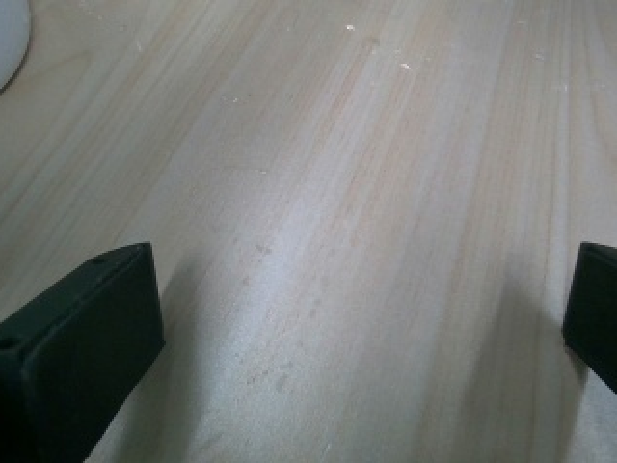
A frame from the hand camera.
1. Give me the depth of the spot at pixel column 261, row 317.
4 inches
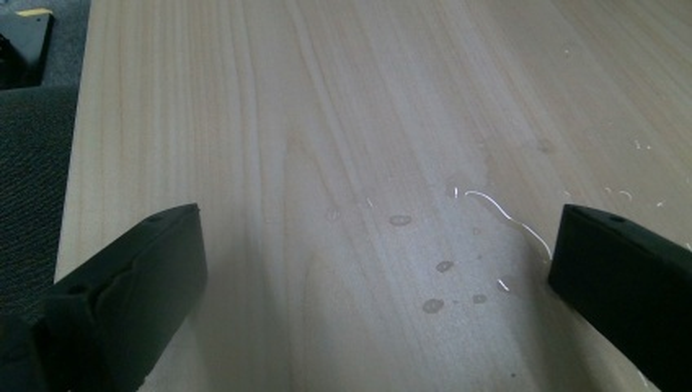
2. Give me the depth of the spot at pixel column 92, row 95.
5 inches
